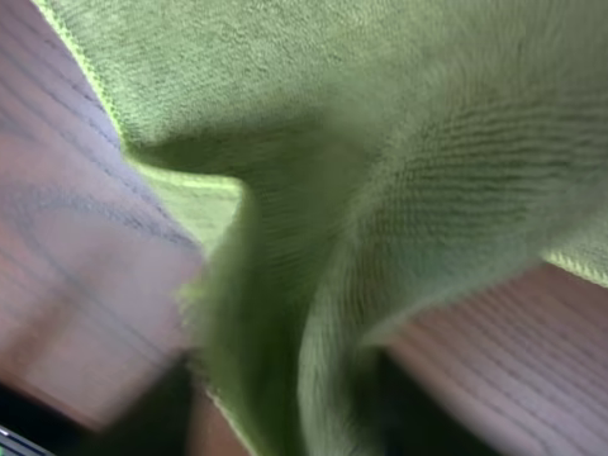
- Looking from the camera, how much further away is the surface at (103,246) than the surface at (362,129)?
- 0.054 m.
- Looking from the camera, how much further away is the surface at (196,193) than the surface at (574,215)?
- 0.023 m.
- Looking from the camera, how much further away is the surface at (161,204) than the surface at (379,77)?
- 0.043 m.
